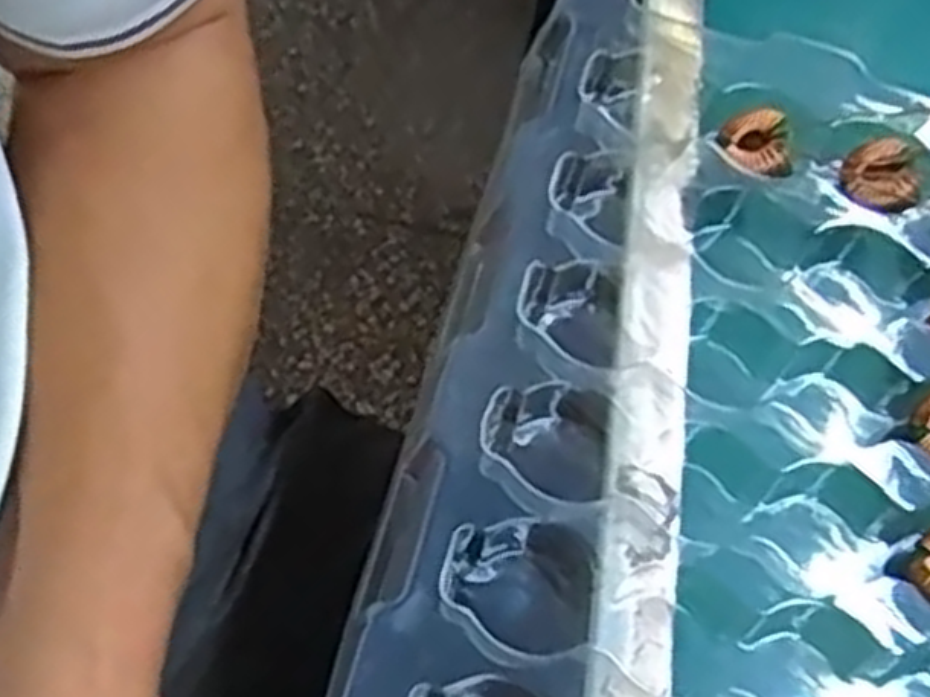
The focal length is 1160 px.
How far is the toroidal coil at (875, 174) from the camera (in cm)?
31.9
